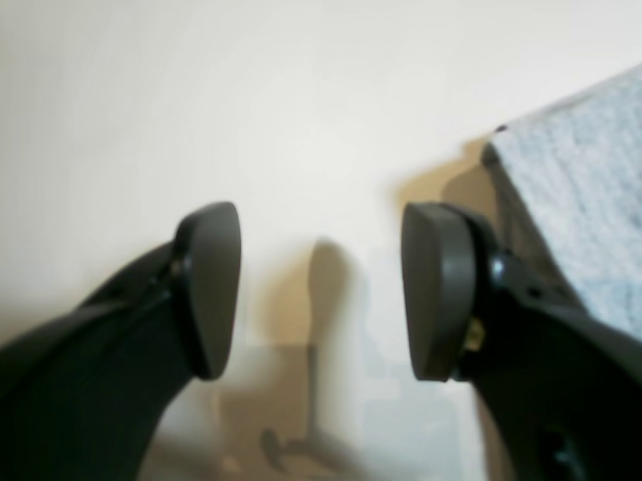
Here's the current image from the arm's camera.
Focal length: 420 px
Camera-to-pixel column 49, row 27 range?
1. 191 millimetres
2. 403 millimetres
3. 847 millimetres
1. 191 millimetres
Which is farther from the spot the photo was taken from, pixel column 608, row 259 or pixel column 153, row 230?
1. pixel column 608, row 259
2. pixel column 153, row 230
2. pixel column 153, row 230
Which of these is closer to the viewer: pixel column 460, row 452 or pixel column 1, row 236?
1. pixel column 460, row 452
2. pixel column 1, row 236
1. pixel column 460, row 452
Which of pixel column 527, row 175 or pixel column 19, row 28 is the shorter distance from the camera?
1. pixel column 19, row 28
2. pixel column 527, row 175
2. pixel column 527, row 175
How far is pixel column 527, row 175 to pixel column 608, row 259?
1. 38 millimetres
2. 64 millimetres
1. 38 millimetres
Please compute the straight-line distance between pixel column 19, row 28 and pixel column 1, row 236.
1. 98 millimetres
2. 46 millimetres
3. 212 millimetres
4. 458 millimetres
1. 98 millimetres
